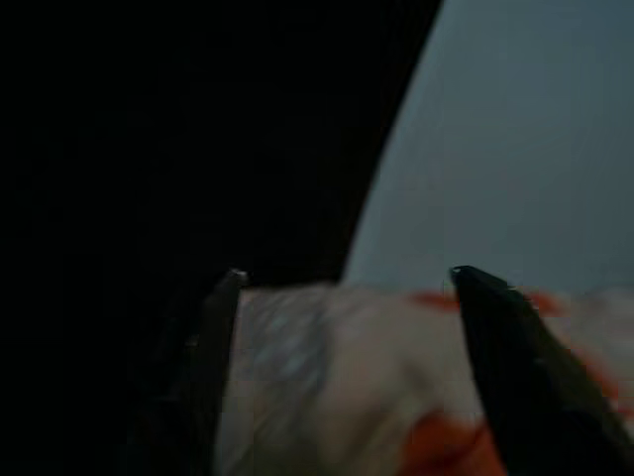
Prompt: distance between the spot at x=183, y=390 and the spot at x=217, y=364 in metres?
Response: 0.020

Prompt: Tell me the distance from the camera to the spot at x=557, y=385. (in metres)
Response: 0.069

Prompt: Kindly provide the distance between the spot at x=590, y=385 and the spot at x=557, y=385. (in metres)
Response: 0.007

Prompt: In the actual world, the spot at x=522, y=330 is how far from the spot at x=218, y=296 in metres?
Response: 0.064

